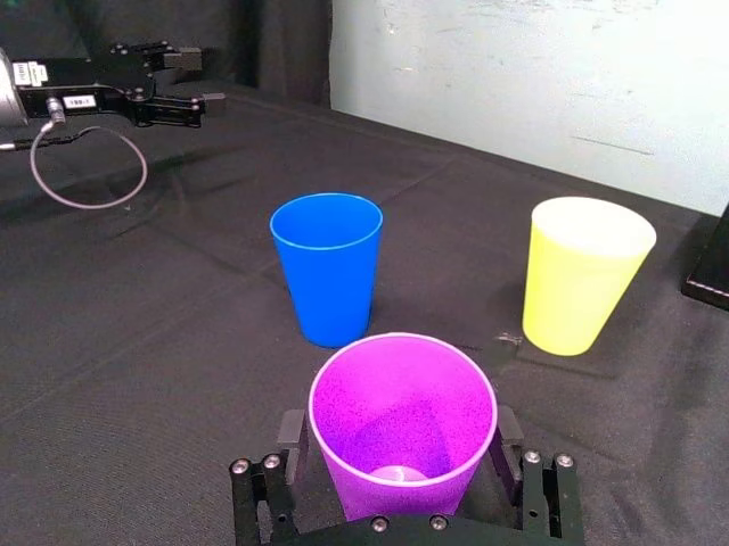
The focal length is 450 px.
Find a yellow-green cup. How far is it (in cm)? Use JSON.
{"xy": [565, 267], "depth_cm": 23.5}
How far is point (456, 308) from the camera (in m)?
0.314
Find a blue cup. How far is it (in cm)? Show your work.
Position in the image: (325, 232)
Endpoints: (326, 193), (326, 346)
Apparent size = 346 - 193 = 153 px
Physical size ≈ 9.6 cm
Distance from the camera = focal length × physical size / apparent size = 450 × 9.6 / 153 = 28.2 cm
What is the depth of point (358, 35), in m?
0.923
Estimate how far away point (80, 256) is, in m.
0.373
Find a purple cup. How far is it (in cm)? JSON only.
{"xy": [403, 406], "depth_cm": 19.7}
